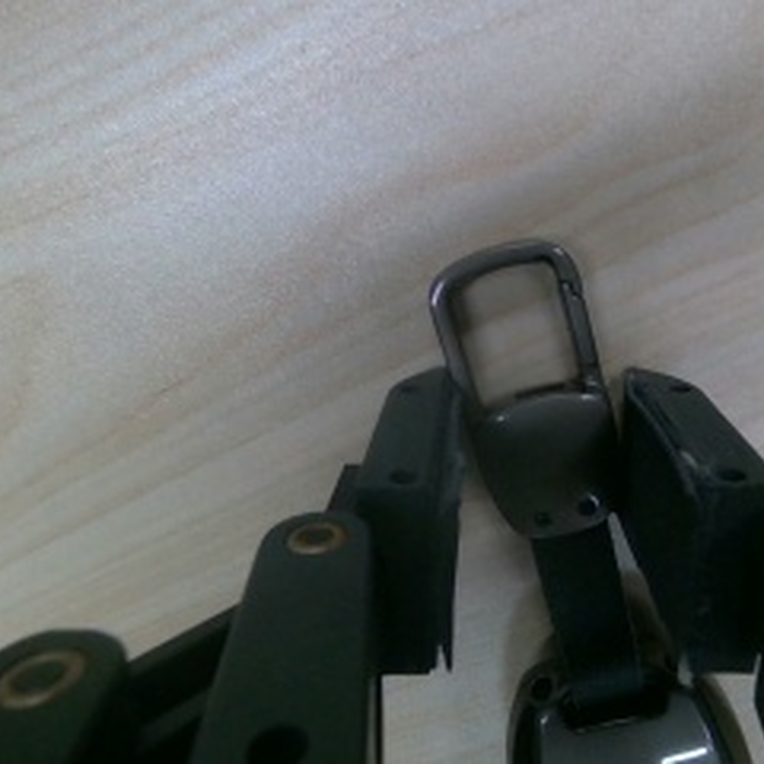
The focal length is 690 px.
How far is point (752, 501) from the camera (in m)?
0.070
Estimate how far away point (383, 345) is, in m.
0.103
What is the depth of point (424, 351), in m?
0.103
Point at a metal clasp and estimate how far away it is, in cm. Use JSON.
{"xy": [542, 437], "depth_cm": 8.6}
